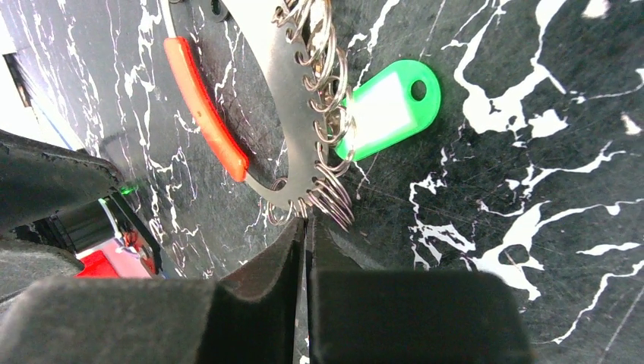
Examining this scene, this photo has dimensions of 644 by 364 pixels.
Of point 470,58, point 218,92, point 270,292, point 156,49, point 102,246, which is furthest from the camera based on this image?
point 102,246

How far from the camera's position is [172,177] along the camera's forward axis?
26.1 cm

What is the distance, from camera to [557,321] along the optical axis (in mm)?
100

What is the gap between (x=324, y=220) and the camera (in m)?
0.154

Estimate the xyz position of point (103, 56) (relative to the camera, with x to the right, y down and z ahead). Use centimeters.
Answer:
(-17.2, -10.2, 25.6)

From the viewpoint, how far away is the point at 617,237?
0.081 metres

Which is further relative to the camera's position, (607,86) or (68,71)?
(68,71)

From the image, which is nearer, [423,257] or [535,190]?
[535,190]

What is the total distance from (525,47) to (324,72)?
63 mm

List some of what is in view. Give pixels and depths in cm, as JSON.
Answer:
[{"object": "green key tag", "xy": [386, 106], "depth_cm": 10.3}]

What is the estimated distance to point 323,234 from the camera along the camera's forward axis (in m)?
0.116

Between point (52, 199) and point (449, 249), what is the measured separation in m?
0.165

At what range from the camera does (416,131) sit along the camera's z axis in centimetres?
10.0

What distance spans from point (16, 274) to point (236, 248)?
137 mm

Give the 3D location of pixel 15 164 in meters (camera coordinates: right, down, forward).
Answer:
(-0.121, -0.008, 0.129)

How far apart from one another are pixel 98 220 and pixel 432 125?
17.11 inches

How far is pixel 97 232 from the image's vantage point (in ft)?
1.314

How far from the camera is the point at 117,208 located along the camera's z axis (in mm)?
406
